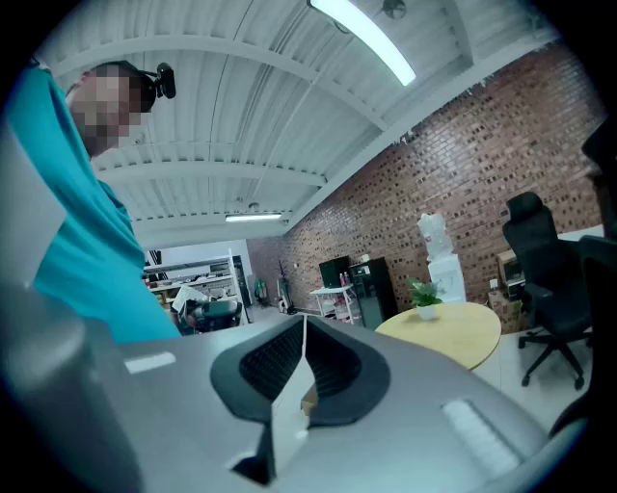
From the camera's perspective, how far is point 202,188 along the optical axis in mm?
2469

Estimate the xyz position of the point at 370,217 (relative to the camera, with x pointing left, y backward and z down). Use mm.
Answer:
(-1179, -2644, -508)

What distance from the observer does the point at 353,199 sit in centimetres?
294.0

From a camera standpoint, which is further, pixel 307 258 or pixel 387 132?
pixel 307 258

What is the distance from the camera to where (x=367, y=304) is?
2.198m

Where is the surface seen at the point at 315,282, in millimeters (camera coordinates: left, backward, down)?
(-177, -3871, 1066)

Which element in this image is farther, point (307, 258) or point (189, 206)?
point (307, 258)

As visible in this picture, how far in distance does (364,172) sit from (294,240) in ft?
9.316

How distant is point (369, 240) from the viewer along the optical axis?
2662mm

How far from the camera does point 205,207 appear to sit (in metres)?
3.050

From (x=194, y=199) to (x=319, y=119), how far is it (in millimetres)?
2998

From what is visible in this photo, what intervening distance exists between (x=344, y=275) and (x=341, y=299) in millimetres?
490

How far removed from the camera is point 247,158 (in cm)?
218.2

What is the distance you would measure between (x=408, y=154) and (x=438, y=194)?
2.794 feet

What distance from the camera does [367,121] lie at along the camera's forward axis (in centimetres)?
191.1

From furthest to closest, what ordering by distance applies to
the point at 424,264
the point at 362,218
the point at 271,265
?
the point at 271,265
the point at 362,218
the point at 424,264

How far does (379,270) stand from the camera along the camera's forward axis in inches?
89.72

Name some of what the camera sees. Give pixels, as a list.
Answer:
- table (453,329)
